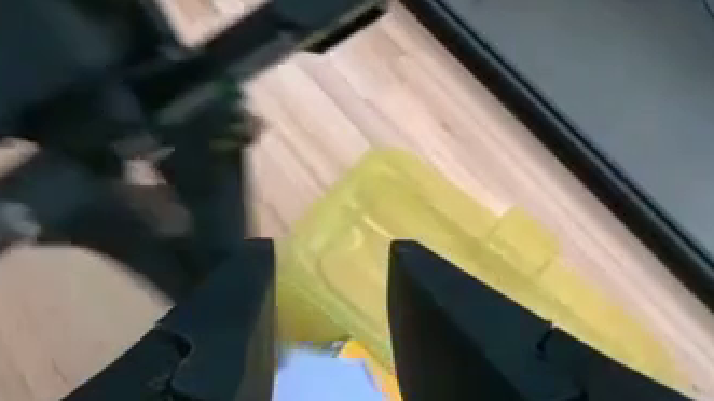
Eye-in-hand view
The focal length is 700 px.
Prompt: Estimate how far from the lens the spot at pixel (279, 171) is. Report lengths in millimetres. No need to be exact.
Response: around 430 millimetres

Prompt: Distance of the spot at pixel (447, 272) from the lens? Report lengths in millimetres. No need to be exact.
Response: around 94 millimetres

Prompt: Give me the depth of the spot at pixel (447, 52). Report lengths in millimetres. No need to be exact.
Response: around 561 millimetres

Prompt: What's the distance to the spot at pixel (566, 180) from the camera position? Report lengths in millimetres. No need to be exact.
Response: around 532 millimetres

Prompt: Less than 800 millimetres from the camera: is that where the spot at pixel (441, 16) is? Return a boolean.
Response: true

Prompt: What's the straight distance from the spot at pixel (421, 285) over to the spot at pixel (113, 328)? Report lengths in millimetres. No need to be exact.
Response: around 282 millimetres

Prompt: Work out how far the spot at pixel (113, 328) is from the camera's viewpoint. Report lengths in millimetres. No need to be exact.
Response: around 336 millimetres

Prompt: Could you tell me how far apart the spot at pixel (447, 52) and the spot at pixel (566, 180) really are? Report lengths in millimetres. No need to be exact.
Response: around 133 millimetres

